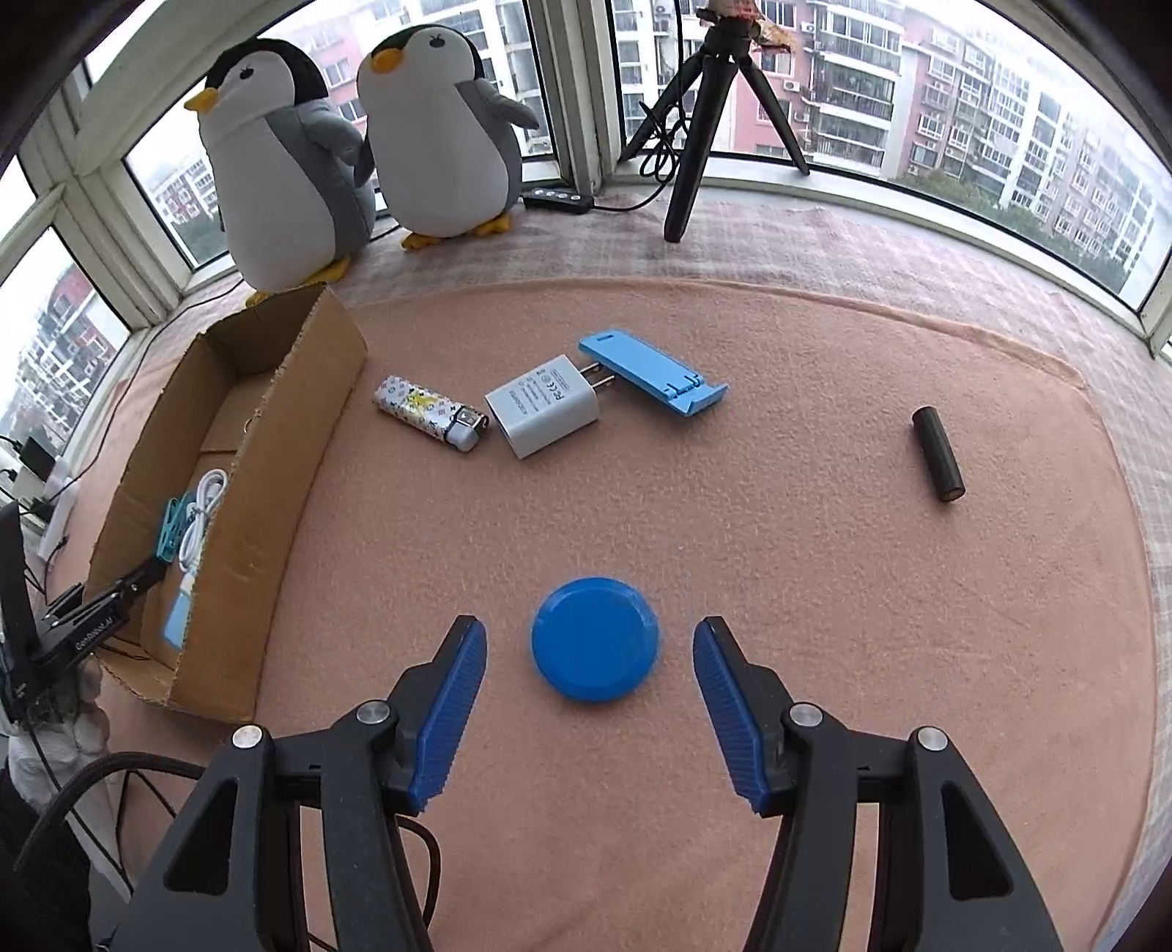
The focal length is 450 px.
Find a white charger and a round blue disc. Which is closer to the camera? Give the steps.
White charger: at (551, 401), depth ≈ 21.0 cm
Round blue disc: at (595, 633), depth ≈ 16.9 cm
Comparison: 16.9 < 21.0
Closer to the camera: round blue disc
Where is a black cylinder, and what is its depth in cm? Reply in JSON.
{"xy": [929, 431], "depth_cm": 19.0}
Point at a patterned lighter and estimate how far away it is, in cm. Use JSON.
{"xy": [429, 411], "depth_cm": 23.4}
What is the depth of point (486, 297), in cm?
28.9
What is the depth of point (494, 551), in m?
0.205
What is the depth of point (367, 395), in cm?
26.2
